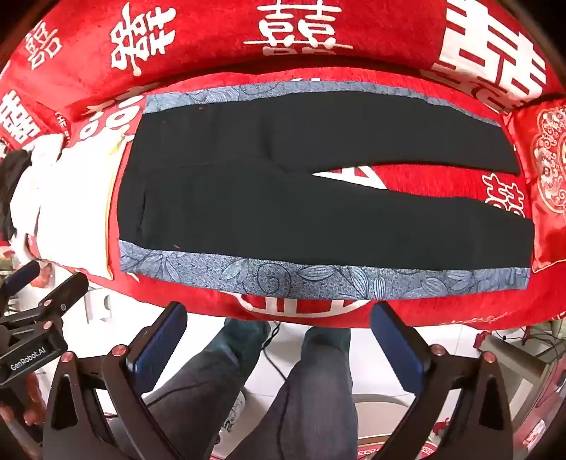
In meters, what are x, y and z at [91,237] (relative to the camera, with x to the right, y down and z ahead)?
(-0.385, -0.006, 0.328)

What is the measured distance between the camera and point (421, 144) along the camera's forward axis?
0.257 meters

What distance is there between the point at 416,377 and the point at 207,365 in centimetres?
42.2

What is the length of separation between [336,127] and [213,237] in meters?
0.239

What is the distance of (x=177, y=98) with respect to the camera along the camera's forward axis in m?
0.314

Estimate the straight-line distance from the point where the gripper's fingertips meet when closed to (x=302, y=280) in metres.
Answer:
0.146

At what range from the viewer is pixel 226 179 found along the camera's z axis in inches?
11.51

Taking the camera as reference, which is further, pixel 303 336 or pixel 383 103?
pixel 303 336

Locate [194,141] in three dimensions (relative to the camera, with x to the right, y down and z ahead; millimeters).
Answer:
(-136, -163, 310)

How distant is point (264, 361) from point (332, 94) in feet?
2.850

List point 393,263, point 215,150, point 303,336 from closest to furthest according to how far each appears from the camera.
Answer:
1. point 393,263
2. point 215,150
3. point 303,336

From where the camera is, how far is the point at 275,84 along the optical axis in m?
0.313

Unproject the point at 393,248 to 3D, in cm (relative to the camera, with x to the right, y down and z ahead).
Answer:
(14.6, 1.0, 24.4)

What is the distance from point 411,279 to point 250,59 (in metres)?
0.472

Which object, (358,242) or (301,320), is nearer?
(358,242)

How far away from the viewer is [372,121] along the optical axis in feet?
0.895

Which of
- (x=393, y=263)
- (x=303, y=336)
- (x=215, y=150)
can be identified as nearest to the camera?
(x=393, y=263)

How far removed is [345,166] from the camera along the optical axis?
0.276m

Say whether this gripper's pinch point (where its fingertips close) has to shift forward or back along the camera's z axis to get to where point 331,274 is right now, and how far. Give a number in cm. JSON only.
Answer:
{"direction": "forward", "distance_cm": 13.1}

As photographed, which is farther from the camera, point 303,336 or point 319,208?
point 303,336

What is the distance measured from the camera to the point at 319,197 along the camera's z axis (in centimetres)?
26.3

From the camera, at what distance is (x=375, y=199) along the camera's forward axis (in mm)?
252

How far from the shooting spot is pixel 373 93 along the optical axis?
0.916 ft

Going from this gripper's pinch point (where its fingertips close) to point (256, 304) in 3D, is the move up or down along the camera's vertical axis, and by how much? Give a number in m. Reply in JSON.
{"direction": "down", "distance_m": 0.061}

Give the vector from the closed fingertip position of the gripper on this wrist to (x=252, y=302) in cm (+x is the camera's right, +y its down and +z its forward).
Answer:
(-4.0, 5.7, 19.3)

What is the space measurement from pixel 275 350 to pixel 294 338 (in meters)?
0.093

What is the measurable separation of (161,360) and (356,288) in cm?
23.8
